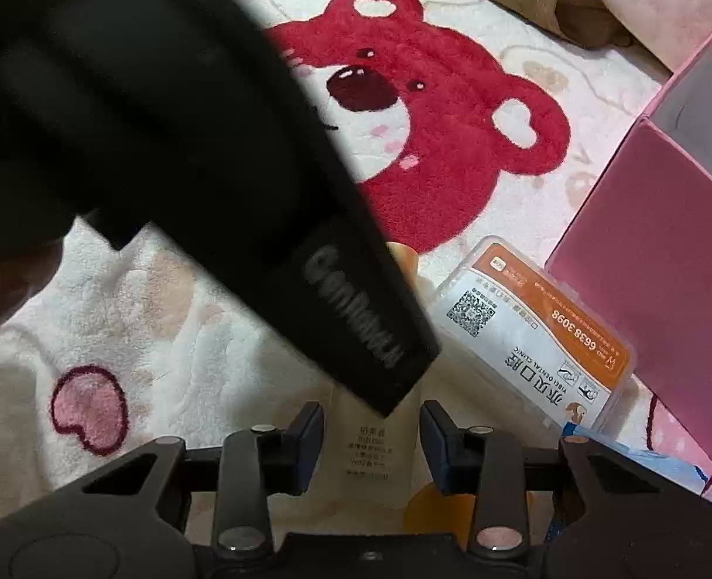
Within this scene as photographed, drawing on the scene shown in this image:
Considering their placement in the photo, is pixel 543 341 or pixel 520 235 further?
pixel 520 235

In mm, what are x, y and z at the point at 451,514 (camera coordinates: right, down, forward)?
(33, 78, 135)

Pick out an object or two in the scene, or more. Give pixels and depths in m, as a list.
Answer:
- orange ball (428, 511): 0.139 m

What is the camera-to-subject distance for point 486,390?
161 mm

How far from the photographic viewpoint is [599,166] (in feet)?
0.769

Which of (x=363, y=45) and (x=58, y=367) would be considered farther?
(x=363, y=45)

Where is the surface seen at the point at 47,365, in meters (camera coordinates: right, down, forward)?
(-0.149, 0.034, 0.169)

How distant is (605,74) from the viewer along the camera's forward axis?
0.273m

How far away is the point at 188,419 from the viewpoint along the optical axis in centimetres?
16.7

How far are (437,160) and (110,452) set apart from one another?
218 millimetres

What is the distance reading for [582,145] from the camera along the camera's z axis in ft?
0.792

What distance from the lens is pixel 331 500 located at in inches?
5.99

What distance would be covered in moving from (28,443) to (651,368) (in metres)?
0.292

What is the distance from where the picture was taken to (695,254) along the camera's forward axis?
11.2 centimetres

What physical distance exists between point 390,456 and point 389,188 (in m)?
0.137

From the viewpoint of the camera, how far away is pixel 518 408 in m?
0.154

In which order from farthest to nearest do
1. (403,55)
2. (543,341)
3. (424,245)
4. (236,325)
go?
(403,55)
(424,245)
(236,325)
(543,341)

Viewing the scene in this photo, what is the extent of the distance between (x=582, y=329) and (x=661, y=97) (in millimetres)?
98
